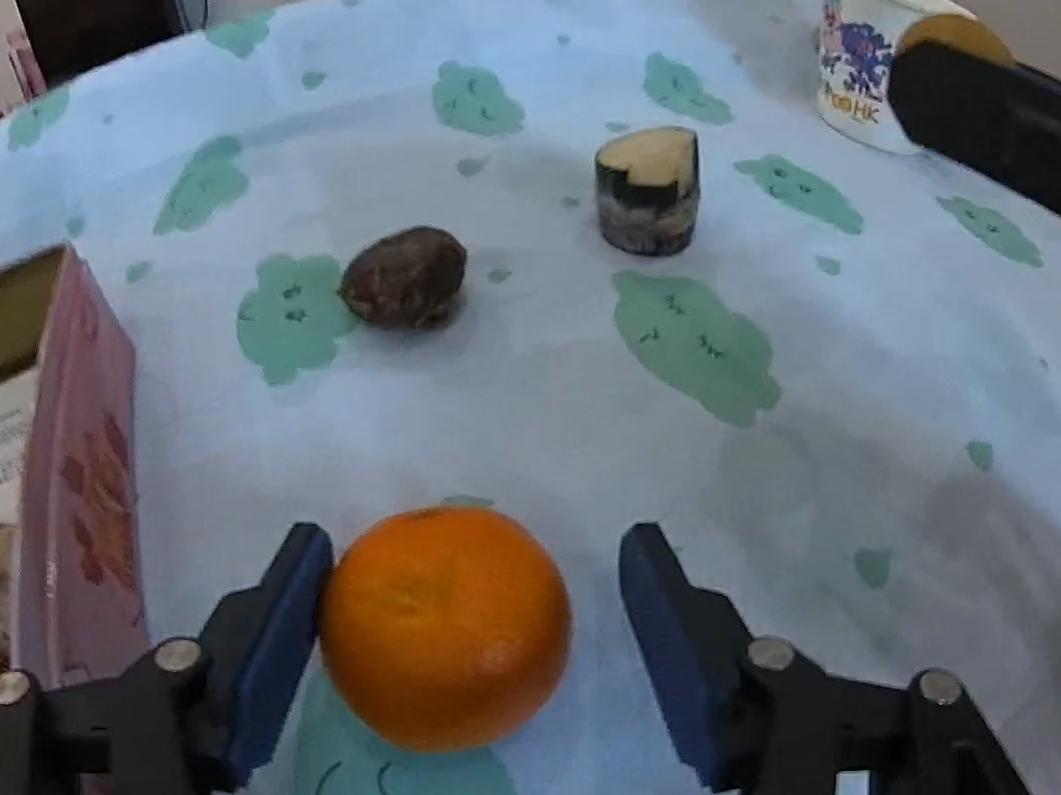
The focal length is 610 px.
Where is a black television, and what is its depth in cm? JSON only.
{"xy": [96, 5], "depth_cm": 127.0}
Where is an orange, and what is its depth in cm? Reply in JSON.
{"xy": [444, 614], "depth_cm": 9.2}
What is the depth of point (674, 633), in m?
0.084
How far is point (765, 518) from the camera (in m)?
0.136
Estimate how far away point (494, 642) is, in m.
0.091
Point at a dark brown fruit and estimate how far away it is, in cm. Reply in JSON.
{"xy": [400, 283], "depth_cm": 17.2}
